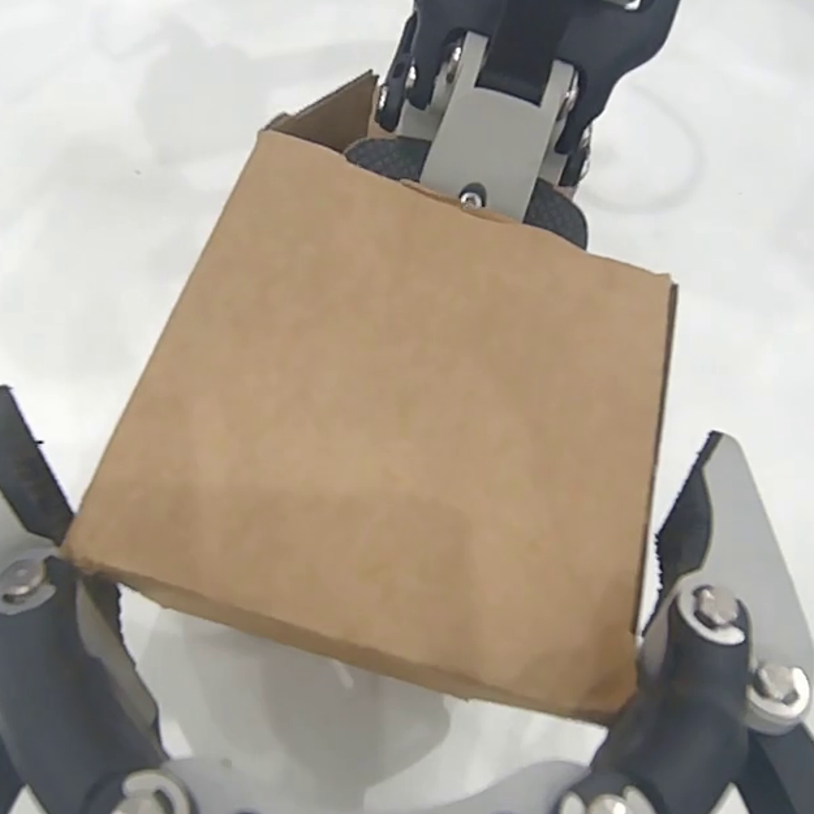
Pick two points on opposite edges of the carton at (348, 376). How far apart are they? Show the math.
Actual span ≈ 8.2 cm
Opposite edges: (179, 299), (649, 515)
Span in the image = sqrt((649 - 179)^2 + (515 - 299)^2) = 517 px
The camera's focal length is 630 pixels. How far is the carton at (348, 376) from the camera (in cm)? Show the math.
Depth = focal length * actual span / span in the image = 630 * 8.2 / 517 = 10.0 cm
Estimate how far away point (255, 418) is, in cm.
9.2
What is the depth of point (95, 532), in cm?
8.3
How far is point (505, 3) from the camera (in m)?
0.092
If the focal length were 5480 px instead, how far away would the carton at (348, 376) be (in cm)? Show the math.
Depth = focal length * actual span / span in the image = 5480 * 8.2 / 517 = 86.9 cm
